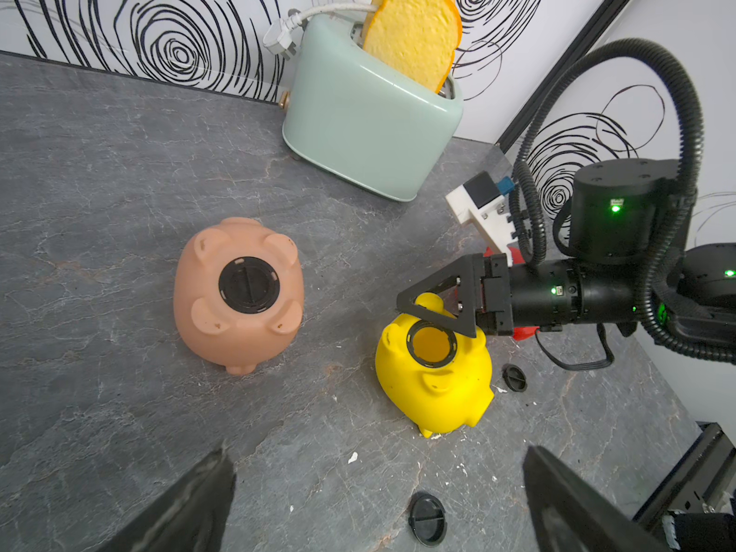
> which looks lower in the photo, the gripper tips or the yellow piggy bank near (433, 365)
In the photo, the gripper tips appear lower than the yellow piggy bank near (433, 365).
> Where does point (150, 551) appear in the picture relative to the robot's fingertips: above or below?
Point (150, 551) appears below the robot's fingertips in the picture.
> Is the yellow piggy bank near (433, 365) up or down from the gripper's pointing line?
Move down.
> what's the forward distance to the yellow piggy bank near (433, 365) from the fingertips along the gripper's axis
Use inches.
Something like 6.4in.
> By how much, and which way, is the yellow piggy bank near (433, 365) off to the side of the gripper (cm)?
About 5.3cm to the right.
